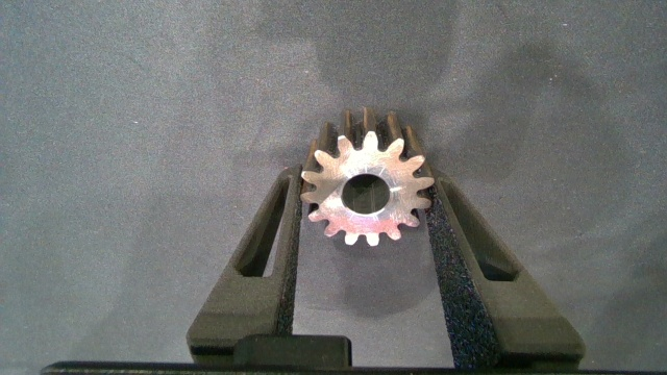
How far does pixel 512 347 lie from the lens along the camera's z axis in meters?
0.063

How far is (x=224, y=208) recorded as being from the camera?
14.3cm

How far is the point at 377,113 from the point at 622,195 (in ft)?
0.335

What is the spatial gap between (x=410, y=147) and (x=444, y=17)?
4.1cm

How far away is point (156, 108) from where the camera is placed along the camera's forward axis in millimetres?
122

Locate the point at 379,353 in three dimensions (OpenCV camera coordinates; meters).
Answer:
(0.026, 0.093, 0.188)

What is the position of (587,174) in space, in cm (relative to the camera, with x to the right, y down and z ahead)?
(9.6, -0.5, 12.7)

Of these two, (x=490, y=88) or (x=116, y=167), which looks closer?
(x=490, y=88)

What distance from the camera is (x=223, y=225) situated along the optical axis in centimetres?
14.7

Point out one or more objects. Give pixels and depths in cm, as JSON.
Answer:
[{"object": "smaller gear", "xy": [364, 193], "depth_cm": 11.2}]

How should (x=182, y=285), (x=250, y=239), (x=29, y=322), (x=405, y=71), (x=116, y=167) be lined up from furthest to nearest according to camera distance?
(x=29, y=322) → (x=182, y=285) → (x=116, y=167) → (x=405, y=71) → (x=250, y=239)

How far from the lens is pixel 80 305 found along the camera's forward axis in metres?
0.180

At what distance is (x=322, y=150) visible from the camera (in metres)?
0.100

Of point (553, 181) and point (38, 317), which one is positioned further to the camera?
point (38, 317)

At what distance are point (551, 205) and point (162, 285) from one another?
0.182 metres

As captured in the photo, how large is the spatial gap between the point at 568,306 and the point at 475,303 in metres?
0.127

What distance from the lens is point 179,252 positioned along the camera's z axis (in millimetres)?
156

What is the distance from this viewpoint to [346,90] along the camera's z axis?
11.5 centimetres
